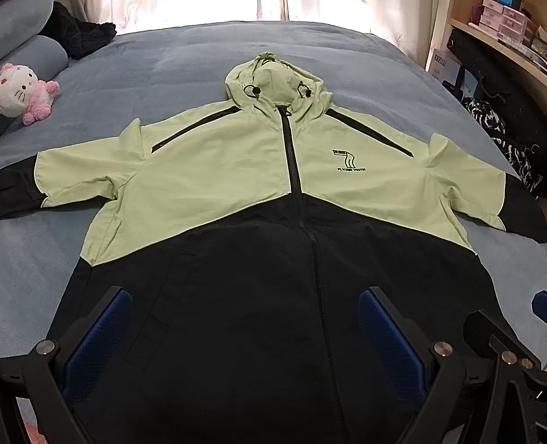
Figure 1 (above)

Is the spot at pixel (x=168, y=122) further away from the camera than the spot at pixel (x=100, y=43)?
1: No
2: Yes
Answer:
1
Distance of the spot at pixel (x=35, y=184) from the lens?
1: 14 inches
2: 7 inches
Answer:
1
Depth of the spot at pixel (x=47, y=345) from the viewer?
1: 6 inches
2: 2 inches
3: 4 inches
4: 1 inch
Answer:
2
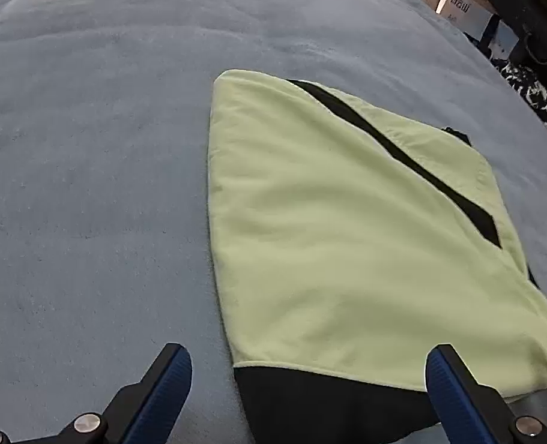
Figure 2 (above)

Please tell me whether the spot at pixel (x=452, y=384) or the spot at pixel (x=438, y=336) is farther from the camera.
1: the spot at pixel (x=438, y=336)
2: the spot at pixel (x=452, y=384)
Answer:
1
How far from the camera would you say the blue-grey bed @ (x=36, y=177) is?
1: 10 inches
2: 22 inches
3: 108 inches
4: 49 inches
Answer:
1
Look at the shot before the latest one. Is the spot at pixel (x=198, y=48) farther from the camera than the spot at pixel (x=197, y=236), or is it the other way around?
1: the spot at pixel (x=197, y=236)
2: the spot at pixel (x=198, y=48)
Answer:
2
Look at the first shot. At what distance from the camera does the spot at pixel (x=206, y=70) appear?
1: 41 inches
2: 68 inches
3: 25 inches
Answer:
3
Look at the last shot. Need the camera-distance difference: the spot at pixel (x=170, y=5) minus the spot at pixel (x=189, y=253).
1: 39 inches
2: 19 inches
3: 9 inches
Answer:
3
